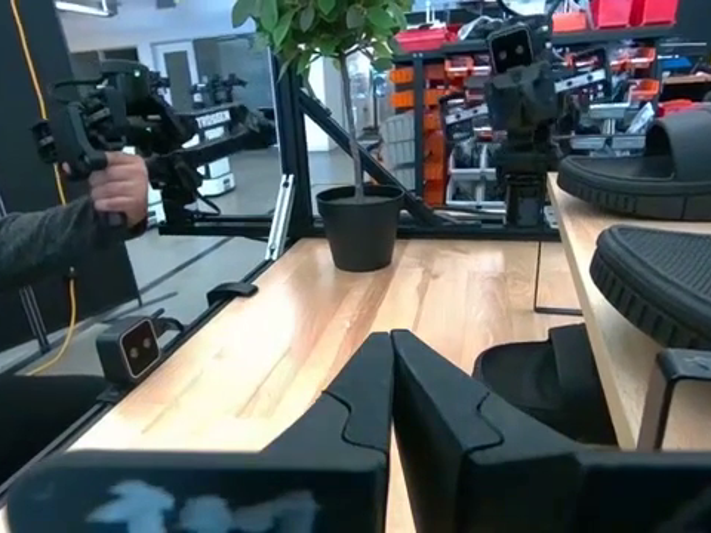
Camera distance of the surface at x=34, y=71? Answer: 200.3 cm
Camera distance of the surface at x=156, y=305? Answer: 254.2 cm
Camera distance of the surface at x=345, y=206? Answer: 60.3 cm
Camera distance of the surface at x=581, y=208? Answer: 33.3 cm
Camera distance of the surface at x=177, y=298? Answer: 260.2 cm
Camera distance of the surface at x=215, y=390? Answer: 40.1 cm
